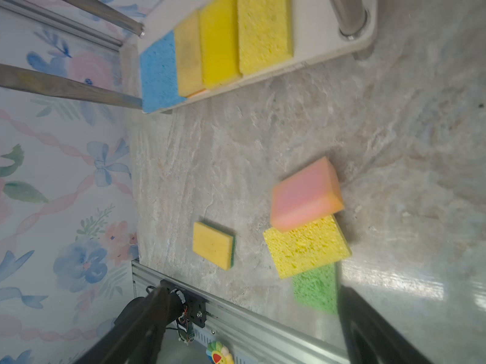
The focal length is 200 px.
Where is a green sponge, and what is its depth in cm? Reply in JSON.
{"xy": [315, 282], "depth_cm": 31.6}
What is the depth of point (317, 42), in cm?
24.1
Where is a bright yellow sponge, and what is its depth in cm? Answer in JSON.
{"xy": [218, 15], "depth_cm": 30.8}
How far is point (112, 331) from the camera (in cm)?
6.9
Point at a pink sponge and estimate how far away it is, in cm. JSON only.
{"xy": [307, 199], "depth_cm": 26.7}
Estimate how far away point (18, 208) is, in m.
0.536
